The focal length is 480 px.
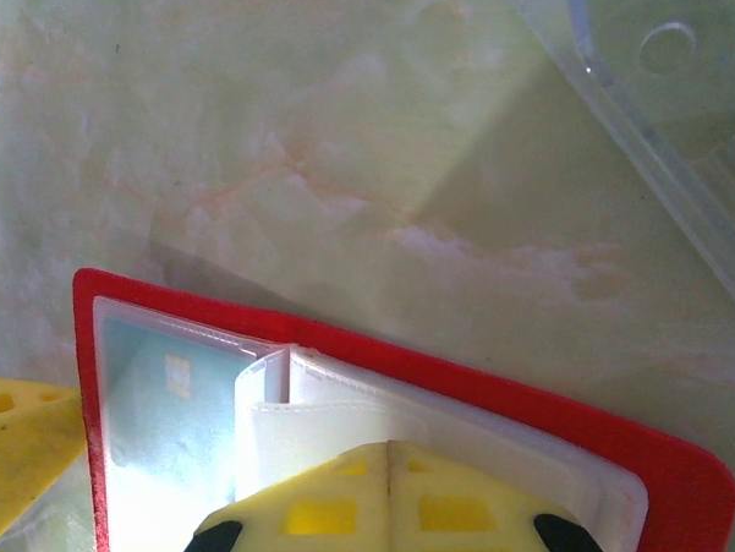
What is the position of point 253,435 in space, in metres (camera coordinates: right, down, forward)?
(-0.027, 0.037, 0.112)

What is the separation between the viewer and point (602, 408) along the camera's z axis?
3.11 inches

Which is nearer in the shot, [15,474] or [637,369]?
[637,369]

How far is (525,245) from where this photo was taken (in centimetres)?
8.2

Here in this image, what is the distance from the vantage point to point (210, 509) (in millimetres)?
125

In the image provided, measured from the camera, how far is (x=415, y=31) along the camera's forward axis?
0.087 metres

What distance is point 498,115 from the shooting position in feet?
0.267

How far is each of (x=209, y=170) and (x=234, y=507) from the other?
3.31 inches

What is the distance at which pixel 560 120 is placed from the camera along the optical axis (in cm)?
7.6

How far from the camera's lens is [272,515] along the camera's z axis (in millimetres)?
66

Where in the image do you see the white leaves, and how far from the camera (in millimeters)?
(314, 414), 103 millimeters

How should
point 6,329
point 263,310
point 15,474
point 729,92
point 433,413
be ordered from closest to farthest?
1. point 729,92
2. point 433,413
3. point 263,310
4. point 15,474
5. point 6,329

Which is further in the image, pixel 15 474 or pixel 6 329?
pixel 6 329

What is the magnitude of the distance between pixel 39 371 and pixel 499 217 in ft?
0.660

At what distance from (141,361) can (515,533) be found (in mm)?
107

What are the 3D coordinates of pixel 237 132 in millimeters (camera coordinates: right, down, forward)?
(-31, -34, 115)

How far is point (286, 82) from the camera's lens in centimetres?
10.5

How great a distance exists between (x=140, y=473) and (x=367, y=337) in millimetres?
88
